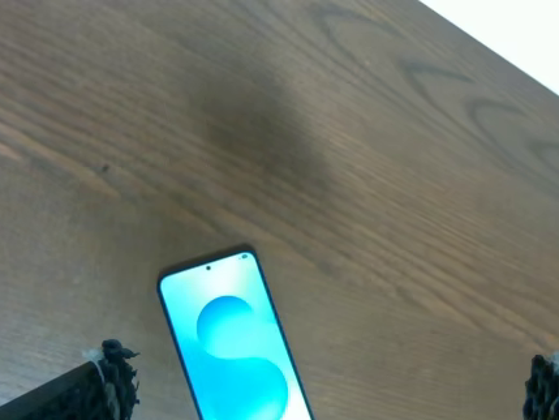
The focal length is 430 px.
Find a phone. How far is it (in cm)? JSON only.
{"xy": [227, 331], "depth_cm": 30.3}
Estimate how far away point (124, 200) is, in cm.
30.2
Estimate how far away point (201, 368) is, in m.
0.292
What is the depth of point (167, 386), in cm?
28.7
